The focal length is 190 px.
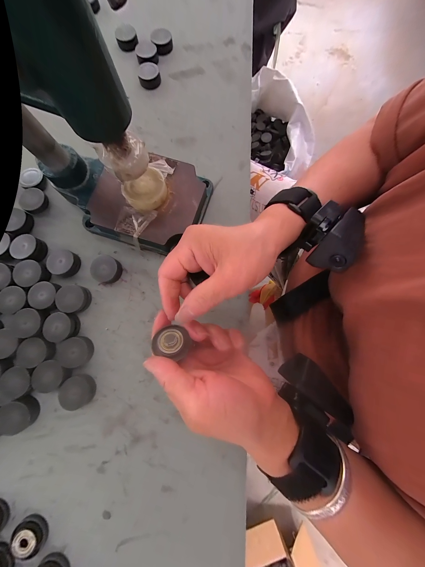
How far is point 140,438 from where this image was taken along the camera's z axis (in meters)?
0.213

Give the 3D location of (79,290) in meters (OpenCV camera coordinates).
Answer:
(-0.159, 0.008, 0.227)

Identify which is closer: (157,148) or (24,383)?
(24,383)

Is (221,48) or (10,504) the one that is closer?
(10,504)

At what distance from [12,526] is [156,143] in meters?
0.483

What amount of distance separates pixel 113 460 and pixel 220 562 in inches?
5.87

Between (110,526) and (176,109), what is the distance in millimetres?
524

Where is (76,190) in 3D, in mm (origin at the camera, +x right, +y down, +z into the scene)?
(-169, -115, 236)

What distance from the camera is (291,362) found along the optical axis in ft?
0.620

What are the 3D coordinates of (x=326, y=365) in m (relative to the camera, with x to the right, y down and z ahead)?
(0.130, 0.094, 0.218)

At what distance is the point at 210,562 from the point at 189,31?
73.8cm

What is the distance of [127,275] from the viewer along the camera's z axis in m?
0.244

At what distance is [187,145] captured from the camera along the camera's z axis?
0.921ft

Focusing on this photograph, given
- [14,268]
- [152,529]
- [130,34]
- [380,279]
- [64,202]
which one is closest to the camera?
[380,279]

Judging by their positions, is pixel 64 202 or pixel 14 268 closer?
pixel 14 268

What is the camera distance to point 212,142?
11.00 inches

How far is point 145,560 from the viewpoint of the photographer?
0.191 meters

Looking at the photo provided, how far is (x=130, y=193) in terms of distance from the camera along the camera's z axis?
0.212 meters

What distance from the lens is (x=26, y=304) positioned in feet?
0.730

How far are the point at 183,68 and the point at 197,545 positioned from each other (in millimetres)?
621

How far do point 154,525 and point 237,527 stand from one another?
0.087m

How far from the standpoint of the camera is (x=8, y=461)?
0.684 ft

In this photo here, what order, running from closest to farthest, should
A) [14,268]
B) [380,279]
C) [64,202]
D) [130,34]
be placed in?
[380,279]
[14,268]
[64,202]
[130,34]
